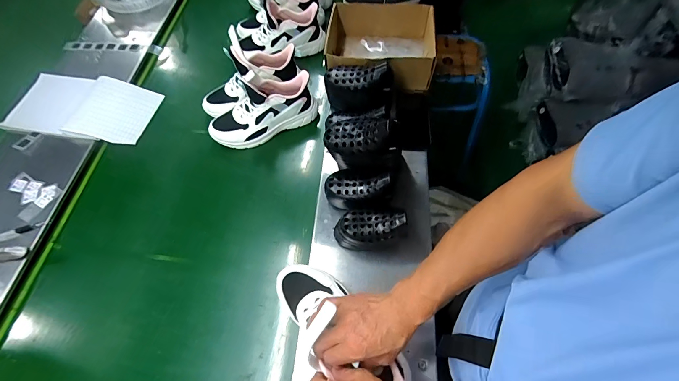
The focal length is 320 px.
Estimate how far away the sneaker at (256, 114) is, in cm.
76.5
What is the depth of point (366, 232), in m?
0.553
